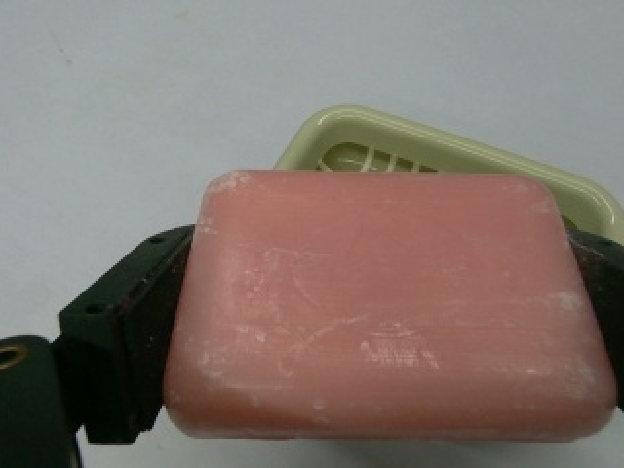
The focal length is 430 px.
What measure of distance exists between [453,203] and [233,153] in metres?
0.144

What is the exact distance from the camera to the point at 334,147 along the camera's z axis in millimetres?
176

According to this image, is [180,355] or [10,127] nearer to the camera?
[180,355]

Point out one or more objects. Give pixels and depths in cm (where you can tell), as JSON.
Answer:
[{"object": "soap bar", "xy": [385, 301], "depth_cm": 7.2}, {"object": "slotted dish", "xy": [470, 166]}]

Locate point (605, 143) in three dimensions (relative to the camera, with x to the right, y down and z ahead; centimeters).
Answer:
(13.6, -4.2, 18.7)

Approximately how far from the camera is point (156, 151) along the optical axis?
21.2 cm

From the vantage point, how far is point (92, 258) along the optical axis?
7.39 inches

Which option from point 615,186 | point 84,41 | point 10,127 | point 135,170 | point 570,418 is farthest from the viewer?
point 84,41

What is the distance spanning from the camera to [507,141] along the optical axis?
0.633 feet

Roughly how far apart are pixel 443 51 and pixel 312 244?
19.1 centimetres

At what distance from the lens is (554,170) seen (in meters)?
0.146

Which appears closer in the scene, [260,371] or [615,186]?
[260,371]

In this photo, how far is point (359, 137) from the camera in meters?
0.172

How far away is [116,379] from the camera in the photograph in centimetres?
6.6

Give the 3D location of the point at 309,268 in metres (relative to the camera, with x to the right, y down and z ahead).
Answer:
(0.000, 0.006, 0.076)

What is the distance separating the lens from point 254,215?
8.3 cm

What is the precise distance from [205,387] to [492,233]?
0.188ft
